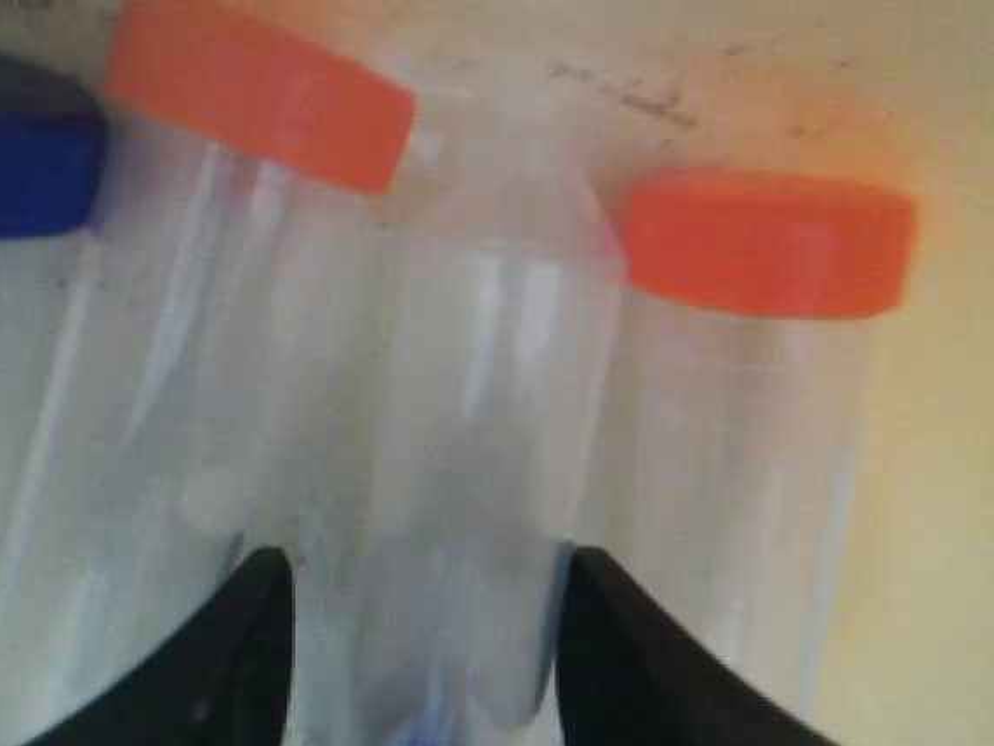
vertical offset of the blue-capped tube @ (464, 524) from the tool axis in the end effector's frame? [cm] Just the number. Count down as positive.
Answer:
-1.4
